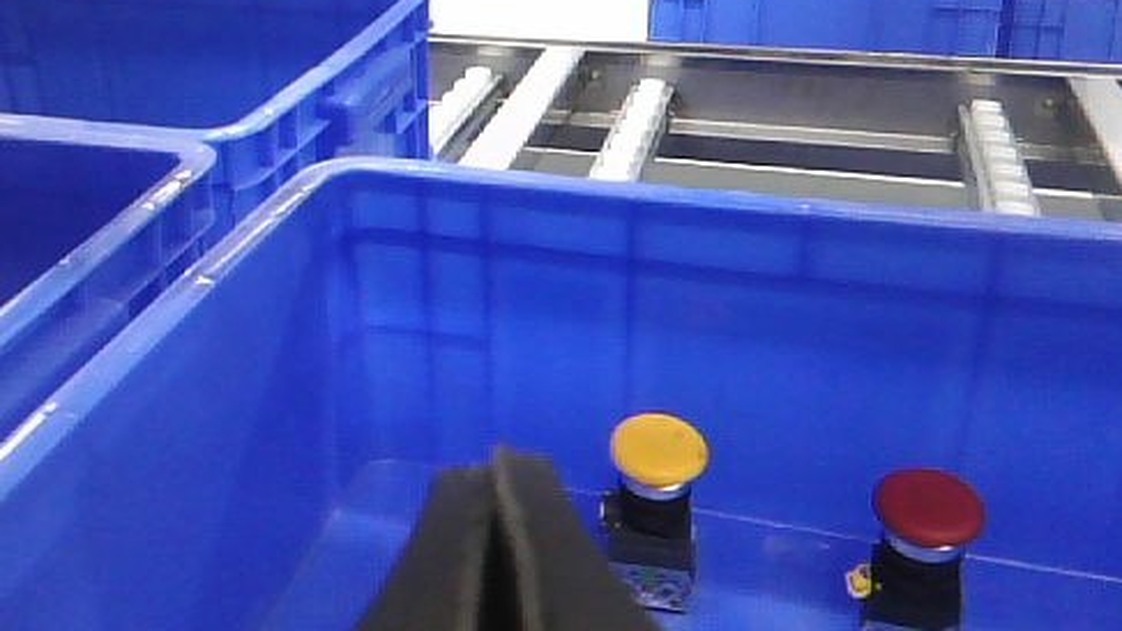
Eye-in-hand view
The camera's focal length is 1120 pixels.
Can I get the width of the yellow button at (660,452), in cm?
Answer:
about 3.7 centimeters
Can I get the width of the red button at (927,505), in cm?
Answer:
about 3.7 centimeters
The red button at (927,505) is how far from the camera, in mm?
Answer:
about 403 millimeters
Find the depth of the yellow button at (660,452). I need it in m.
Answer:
about 0.433 meters
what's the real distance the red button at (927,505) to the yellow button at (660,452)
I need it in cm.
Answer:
about 9.6 centimeters
